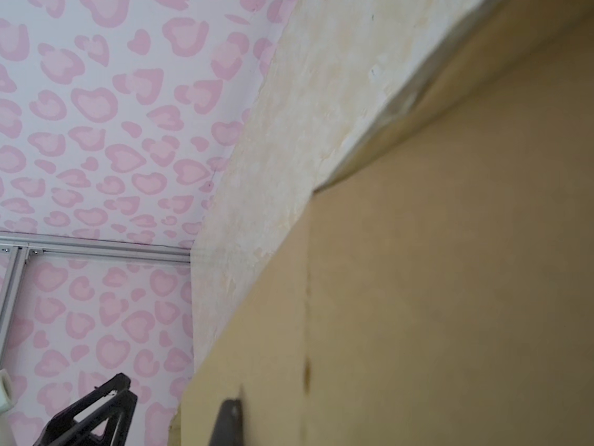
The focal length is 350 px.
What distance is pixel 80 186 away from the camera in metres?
0.665

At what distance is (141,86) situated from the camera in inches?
21.02

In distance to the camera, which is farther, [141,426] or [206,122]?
[141,426]

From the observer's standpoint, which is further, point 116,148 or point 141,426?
point 141,426

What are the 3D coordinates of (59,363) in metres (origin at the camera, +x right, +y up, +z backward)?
(-0.500, -0.278, -0.676)

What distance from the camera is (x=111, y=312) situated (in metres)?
0.776

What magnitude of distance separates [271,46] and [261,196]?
0.217m

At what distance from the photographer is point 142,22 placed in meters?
0.463

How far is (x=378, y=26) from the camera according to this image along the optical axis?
312 millimetres

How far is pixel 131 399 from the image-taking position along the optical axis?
287mm

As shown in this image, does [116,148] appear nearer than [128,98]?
No

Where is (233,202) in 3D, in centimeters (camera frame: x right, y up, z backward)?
(-11.2, 3.2, -59.8)

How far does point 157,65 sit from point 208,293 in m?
0.397

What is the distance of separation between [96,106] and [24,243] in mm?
409

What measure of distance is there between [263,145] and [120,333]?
1.835ft

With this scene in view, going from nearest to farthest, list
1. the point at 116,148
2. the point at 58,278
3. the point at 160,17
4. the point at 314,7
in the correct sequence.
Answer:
1. the point at 314,7
2. the point at 160,17
3. the point at 116,148
4. the point at 58,278

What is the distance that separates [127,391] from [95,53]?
44.4 centimetres

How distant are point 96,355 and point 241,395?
0.795m

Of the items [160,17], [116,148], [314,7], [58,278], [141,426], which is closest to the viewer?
[314,7]

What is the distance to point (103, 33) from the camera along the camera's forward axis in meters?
0.461

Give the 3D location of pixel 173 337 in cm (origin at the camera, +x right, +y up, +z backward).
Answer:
(-30.0, -25.9, -81.8)

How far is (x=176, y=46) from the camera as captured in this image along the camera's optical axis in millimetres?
501

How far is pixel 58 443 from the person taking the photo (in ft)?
0.798
